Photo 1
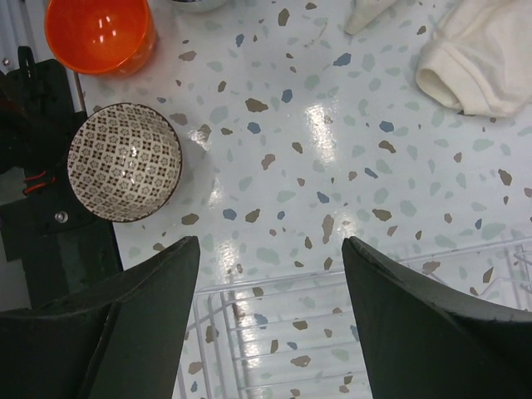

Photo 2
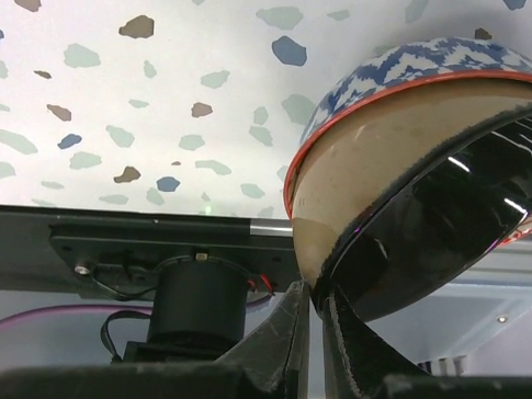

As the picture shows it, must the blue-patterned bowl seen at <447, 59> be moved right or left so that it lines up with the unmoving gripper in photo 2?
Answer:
Left.
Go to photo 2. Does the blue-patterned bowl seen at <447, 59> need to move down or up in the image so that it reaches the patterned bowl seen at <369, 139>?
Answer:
Down.
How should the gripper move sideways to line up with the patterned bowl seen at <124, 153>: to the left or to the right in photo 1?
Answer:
Left.
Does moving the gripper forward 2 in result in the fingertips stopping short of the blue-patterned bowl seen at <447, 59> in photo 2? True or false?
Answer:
False.
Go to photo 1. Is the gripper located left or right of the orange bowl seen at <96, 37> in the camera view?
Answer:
Right.
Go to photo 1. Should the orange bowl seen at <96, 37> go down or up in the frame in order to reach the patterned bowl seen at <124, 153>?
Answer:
Down.
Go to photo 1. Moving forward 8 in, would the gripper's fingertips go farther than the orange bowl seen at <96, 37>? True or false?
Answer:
False.
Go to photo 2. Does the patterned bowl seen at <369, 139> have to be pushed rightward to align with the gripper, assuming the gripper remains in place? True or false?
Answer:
False.
